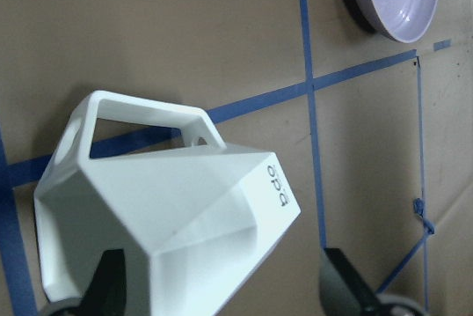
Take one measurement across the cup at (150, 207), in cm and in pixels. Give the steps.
Physical span ≈ 12.4 cm
Edge pixels: (34, 207), (299, 207)
Span in the image = 299 − 34 = 265 px
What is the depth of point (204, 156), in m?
0.18
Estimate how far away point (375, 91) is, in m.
0.41
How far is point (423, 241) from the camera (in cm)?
51.9
